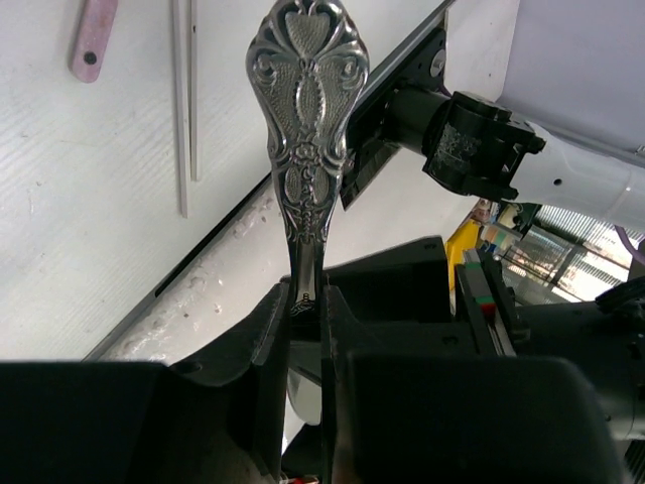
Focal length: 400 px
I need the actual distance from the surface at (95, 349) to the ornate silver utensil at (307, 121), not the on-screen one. About 27.9 cm, straight-line.
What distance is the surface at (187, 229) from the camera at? 30.0 cm or so.
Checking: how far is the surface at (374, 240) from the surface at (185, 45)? They're about 41.6 cm apart.
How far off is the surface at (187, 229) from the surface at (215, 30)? They're about 13.9 cm apart.
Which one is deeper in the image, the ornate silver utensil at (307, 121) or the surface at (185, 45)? Farther: the surface at (185, 45)
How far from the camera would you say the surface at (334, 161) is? Its depth is about 9.9 cm.
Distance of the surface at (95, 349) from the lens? 29.1 cm from the camera.
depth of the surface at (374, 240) The camera is 59.4 cm from the surface at (374, 240).
